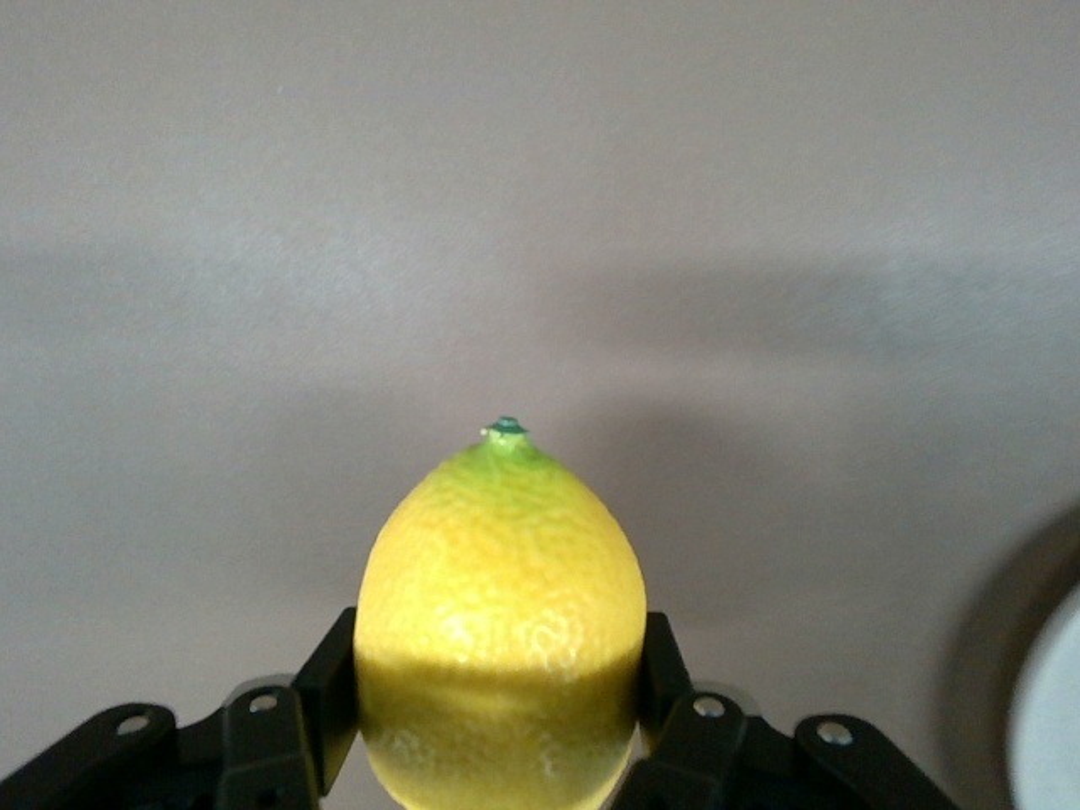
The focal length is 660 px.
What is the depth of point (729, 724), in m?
0.108
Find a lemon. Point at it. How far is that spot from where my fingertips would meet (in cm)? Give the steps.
Where the fingertips would meet: pixel (504, 659), depth ≈ 16.4 cm
Lemon: pixel (500, 616), depth ≈ 11.0 cm
Ahead = object depth − fingertip depth = 11.0 − 16.4 = -5.4 cm
Right of the fingertips ≈ 0.3 cm
Down from the fingertips ≈ -2.8 cm
Total distance = √(ahead² + right² + down²) = √((-5.4)² + 0.3² + (-2.8)²) = 6.1 cm
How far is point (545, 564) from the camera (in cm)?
11.5
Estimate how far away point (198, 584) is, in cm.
26.4
